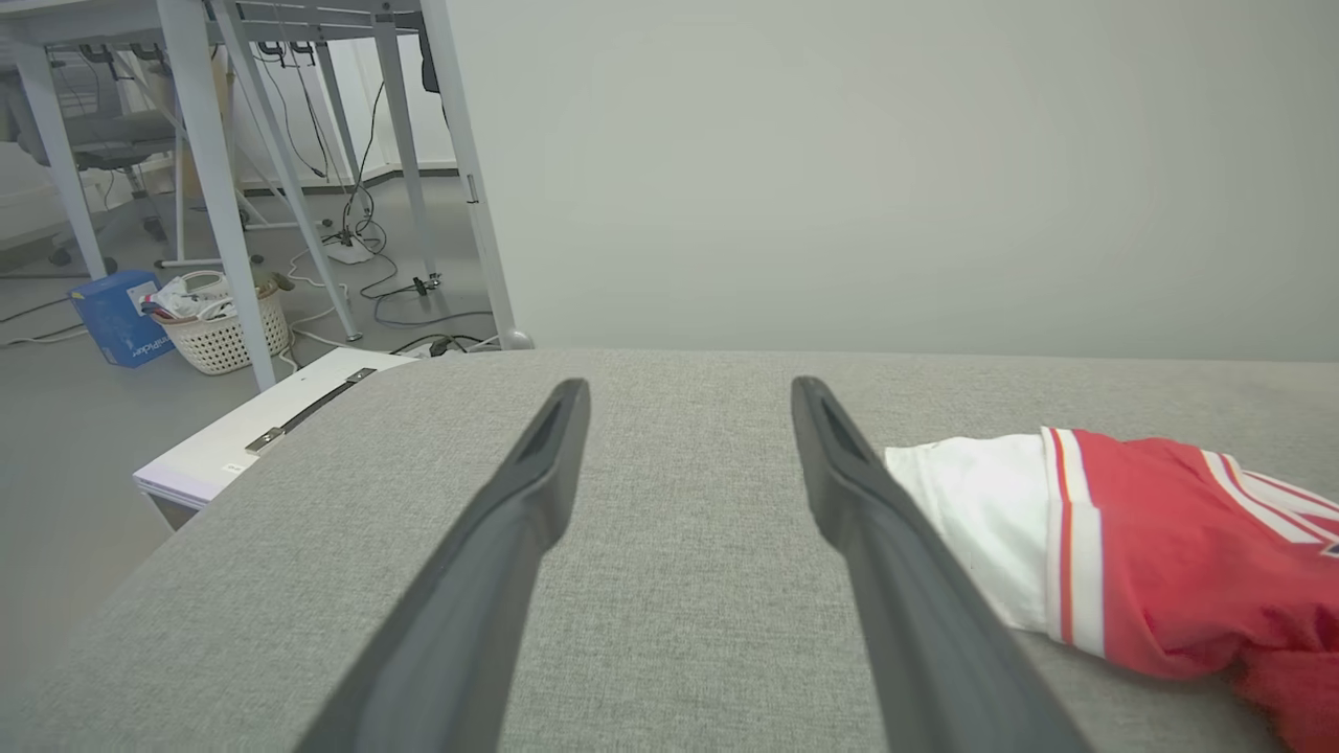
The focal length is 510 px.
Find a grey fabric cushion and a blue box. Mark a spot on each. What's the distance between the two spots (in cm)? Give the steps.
Grey fabric cushion: at (670, 587), depth ≈ 22.2 cm
Blue box: at (115, 320), depth ≈ 111.3 cm
Offset across the image ≈ 128.5 cm
Depth offset = 111.3 - 22.2 = 89.1 cm
Distance = sqrt(offset across the image^2 + depth offset^2) = sqrt(128.5^2 + 89.1^2) = 156.4 cm
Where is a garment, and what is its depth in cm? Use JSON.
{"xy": [1162, 544], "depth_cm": 18.0}
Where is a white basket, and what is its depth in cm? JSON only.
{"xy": [225, 328], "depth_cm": 107.9}
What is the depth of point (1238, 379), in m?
0.354
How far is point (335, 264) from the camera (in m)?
1.726
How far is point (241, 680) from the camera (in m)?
0.199
